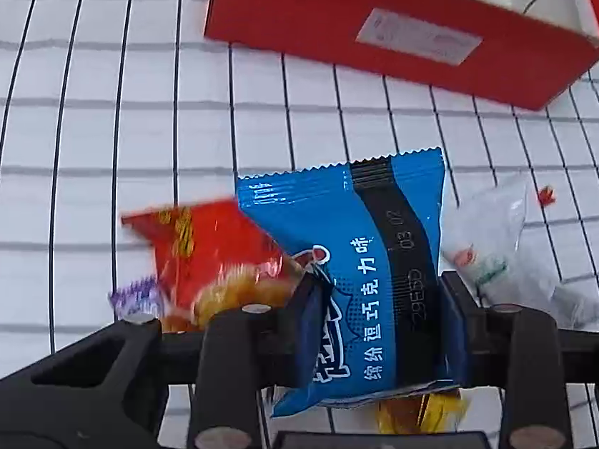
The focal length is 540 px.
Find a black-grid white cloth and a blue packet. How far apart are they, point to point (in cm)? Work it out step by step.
Black-grid white cloth: at (19, 78), depth ≈ 28.9 cm
Blue packet: at (364, 220), depth ≈ 14.1 cm
Gap across the image ≈ 24.0 cm
Depth gap = 28.9 - 14.1 = 14.8 cm
Total distance = √(gap across the image² + depth gap²) = √(24.0² + 14.8²) = 28.2 cm
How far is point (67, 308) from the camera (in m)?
0.247
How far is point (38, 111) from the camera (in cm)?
28.6
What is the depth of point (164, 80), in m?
0.330
